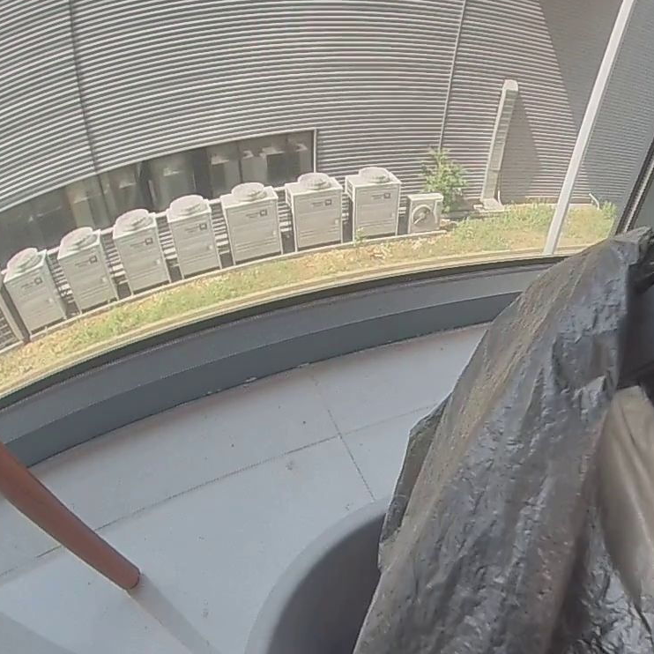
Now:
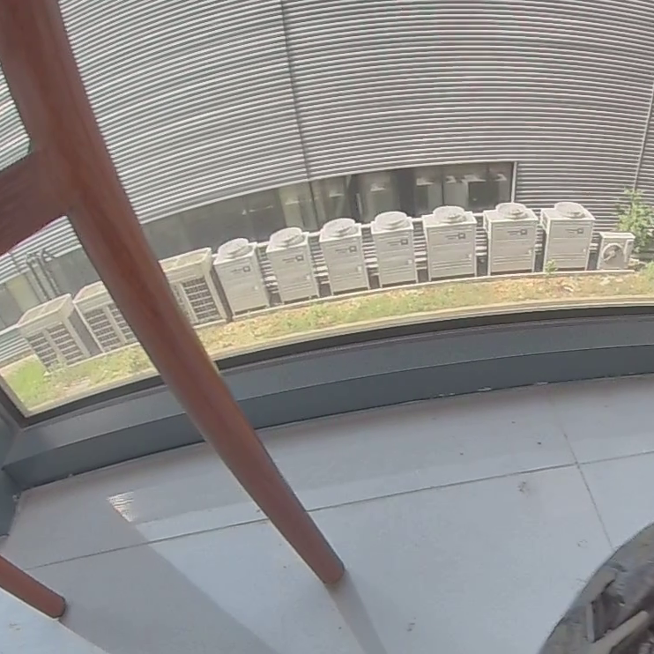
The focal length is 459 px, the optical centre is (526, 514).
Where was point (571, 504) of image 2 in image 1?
[336, 473]
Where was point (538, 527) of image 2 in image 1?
[307, 499]
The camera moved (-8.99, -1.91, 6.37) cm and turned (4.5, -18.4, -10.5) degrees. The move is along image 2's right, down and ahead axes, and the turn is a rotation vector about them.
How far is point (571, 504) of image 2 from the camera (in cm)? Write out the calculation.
In image 1: (336, 473)
Lens distortion: too large to triangulate
Estimated depth ≈ 49.8 cm
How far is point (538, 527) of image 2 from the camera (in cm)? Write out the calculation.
In image 1: (307, 499)
Lens distortion: too large to triangulate
Estimated depth ≈ 48.0 cm
